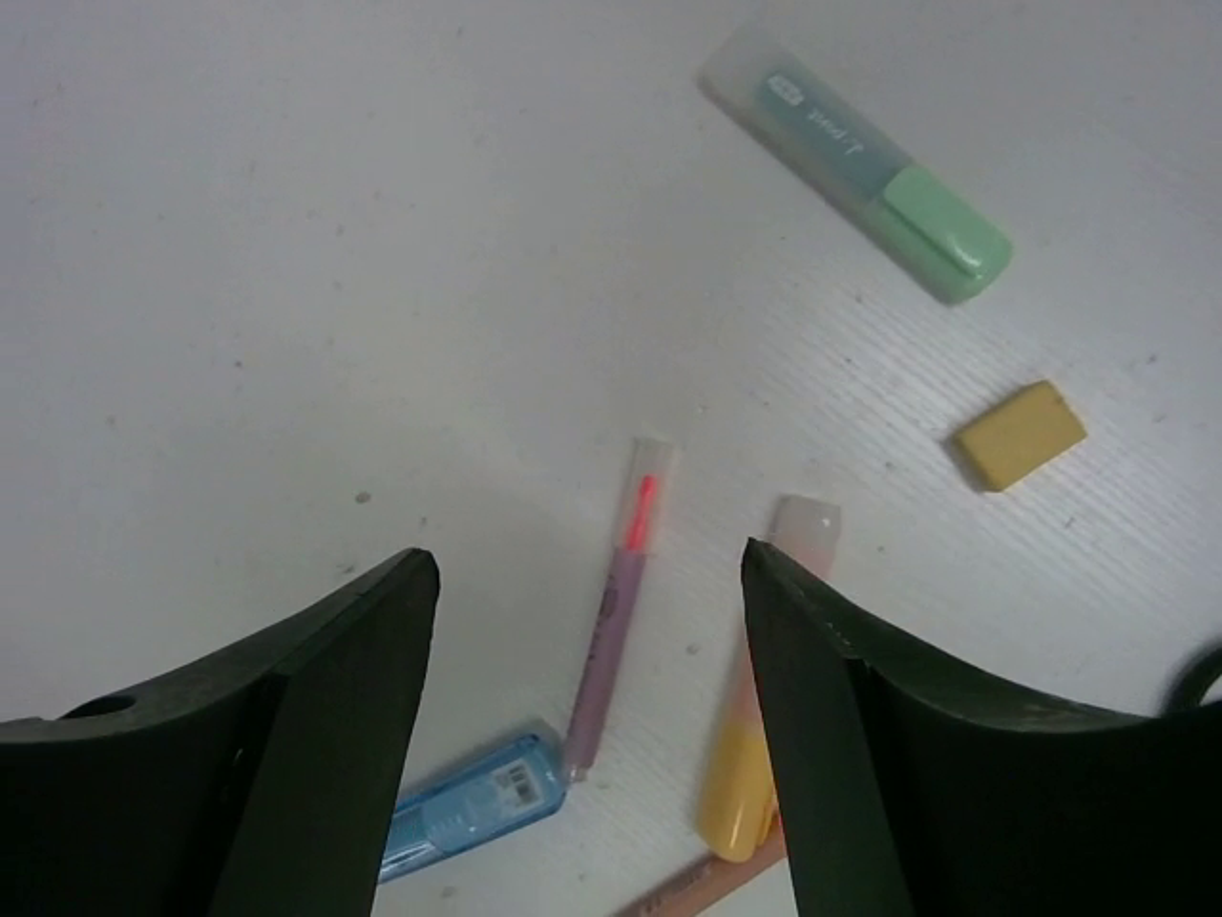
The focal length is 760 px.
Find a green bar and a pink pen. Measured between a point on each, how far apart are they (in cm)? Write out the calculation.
Green bar: pixel (860, 170), depth ≈ 24.3 cm
Pink pen: pixel (611, 621), depth ≈ 25.7 cm
Difference in the image plane ≈ 16.9 cm
Depth difference = 25.7 - 24.3 = 1.4 cm
Distance = √(difference in the image plane² + depth difference²) = √(16.9² + 1.4²) = 17.0 cm
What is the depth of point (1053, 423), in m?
0.23
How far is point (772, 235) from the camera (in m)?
0.26
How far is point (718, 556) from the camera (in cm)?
25.6
